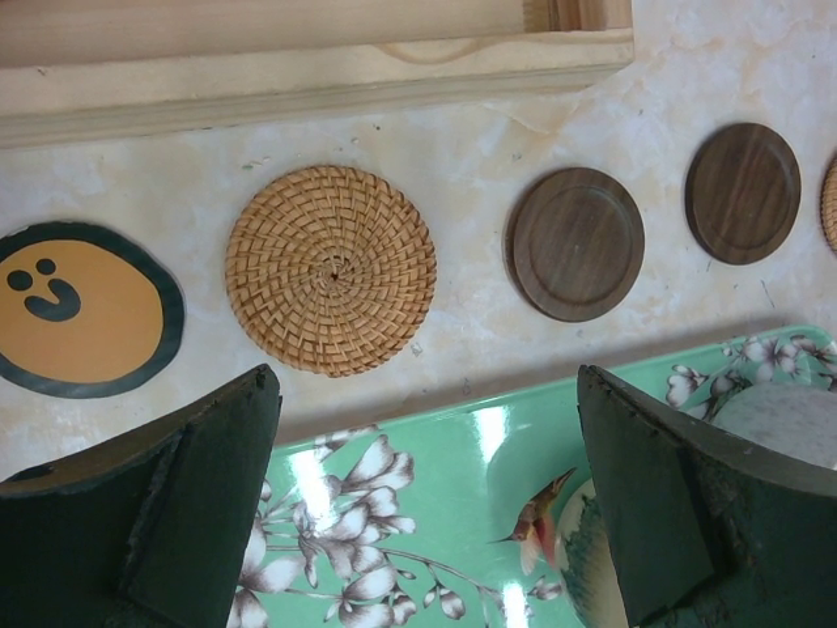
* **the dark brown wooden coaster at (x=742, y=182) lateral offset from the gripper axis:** right: 201 mm
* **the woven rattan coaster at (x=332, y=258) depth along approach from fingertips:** 109 mm
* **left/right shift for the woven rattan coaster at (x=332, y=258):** left: 49 mm
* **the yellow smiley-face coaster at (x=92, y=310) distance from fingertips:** 181 mm
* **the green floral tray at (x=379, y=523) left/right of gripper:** left
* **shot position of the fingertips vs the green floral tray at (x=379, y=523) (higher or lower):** higher
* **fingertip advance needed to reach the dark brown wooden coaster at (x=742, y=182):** 195 mm
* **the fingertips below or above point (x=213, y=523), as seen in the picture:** above
